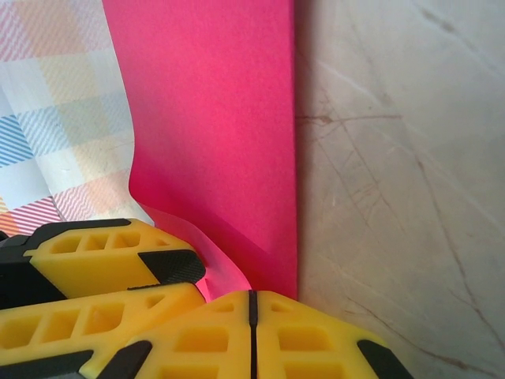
According to the wrist camera, the paper near (206,66) sits relative to the claw's center line at 66mm up.
In the photo, the paper near (206,66) is found to the left of the gripper.
Along the tool axis, the paper near (206,66) sits beyond the tool tip by 18mm.
